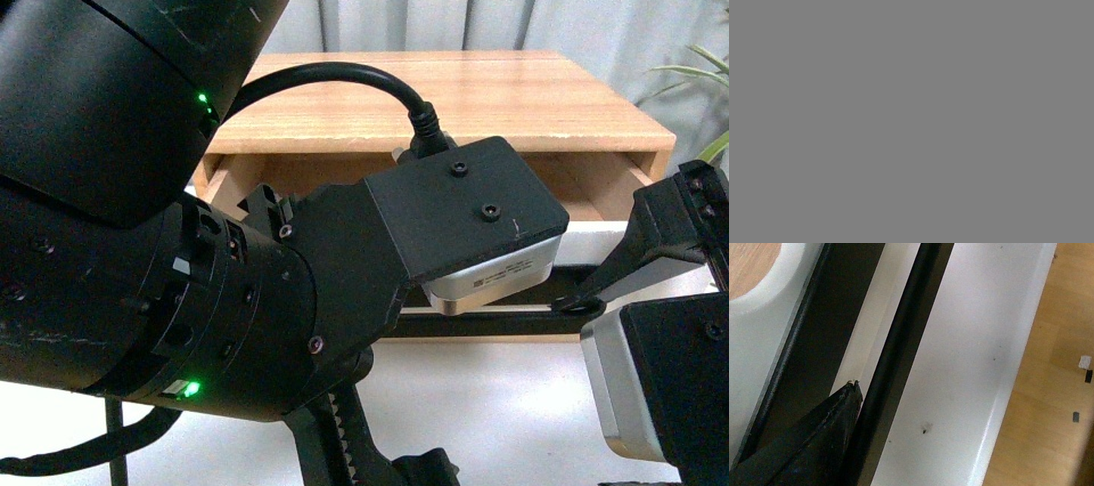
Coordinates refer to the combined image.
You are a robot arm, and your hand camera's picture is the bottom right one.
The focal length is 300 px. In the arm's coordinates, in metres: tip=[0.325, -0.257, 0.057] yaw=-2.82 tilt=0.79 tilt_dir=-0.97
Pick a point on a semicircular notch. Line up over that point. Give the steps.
Semicircular notch: pixel (751, 318)
Spot straight below the gripper: (1009, 390)
Gap right in the picture ≈ -0.056 m
Gap up in the picture ≈ 0.015 m
Picture right, in the arm's axes = (cos(yaw), sin(yaw)) = (cos(-2.82), sin(-2.82)) = (-0.949, -0.316)
Picture up, in the arm's axes = (-sin(yaw), cos(yaw)) = (0.316, -0.949)
Move = gap right × picture right + gap up × picture up = -0.056 × (-0.949, -0.316) + 0.015 × (0.316, -0.949) = (0.058, 0.003) m
Goal = tip + move = (0.325, -0.257) + (0.058, 0.003) = (0.383, -0.254) m
Distance to move = √(0.058² + 0.003²) = 0.058 m
Lined up before the move (within 0.02 m)? 0.058 ≥ 0.02, so no
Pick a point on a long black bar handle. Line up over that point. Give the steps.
Long black bar handle: pixel (913, 303)
Spot straight below the gripper: (1009, 390)
Gap right in the picture ≈ -0.017 m
Gap up in the picture ≈ 0.025 m
Picture right, in the arm's axes = (cos(yaw), sin(yaw)) = (cos(-2.82), sin(-2.82)) = (-0.949, -0.316)
Picture up, in the arm's axes = (-sin(yaw), cos(yaw)) = (0.316, -0.949)
Move = gap right × picture right + gap up × picture up = -0.017 × (-0.949, -0.316) + 0.025 × (0.316, -0.949) = (0.024, -0.018) m
Goal = tip + move = (0.325, -0.257) + (0.024, -0.018) = (0.349, -0.275) m
Distance to move = √(0.024² + (-0.018)²) = 0.030 m
Lined up before the move (within 0.02 m)? 0.030 ≥ 0.02, so no
